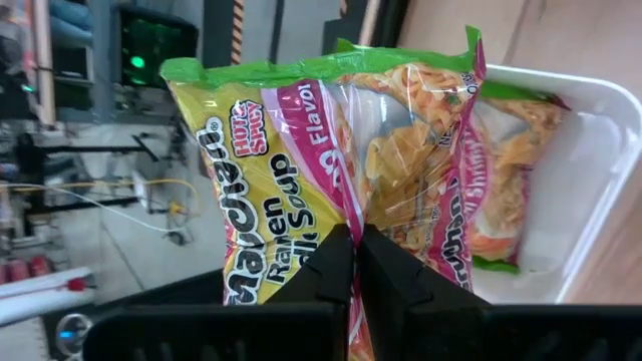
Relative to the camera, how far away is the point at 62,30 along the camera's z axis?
1.26 m

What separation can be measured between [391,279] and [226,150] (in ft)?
0.23

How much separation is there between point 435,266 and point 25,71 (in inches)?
70.52

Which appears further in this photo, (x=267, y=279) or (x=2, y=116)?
(x=2, y=116)

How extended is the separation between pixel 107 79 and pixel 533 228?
1.69 metres

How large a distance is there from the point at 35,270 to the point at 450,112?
3917 millimetres

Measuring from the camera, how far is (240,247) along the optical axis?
0.11 m

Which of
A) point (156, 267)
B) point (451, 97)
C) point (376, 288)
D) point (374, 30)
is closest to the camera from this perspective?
point (376, 288)

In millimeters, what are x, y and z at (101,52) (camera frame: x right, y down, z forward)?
(-933, -549, 1348)

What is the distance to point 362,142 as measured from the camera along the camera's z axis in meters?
0.11

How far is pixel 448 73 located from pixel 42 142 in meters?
2.45

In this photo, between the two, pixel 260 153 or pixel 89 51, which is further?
pixel 89 51

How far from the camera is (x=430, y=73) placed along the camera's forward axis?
111 mm

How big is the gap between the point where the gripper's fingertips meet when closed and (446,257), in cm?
3.5

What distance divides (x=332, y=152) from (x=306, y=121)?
1.4cm

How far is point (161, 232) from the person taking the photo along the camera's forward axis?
214.2 cm

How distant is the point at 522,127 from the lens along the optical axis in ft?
0.63

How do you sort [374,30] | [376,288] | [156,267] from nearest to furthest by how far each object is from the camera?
[376,288] < [374,30] < [156,267]

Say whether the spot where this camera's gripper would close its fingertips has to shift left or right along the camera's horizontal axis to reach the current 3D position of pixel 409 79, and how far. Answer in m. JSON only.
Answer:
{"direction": "right", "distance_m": 0.019}

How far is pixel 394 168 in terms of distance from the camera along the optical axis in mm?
105

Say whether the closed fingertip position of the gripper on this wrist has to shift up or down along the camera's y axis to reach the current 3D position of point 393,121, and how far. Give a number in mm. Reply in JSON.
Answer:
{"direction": "up", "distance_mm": 39}

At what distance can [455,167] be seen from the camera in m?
0.11

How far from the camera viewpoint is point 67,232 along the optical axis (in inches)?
117.17

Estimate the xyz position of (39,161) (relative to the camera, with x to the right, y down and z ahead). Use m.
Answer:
(-1.675, -0.126, 1.891)

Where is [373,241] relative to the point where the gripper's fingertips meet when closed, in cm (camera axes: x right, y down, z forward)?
(0.4, -0.3, -1.9)

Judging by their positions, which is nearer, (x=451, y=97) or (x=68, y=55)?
(x=451, y=97)

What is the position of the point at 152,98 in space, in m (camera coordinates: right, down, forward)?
(-0.847, -0.419, 1.598)
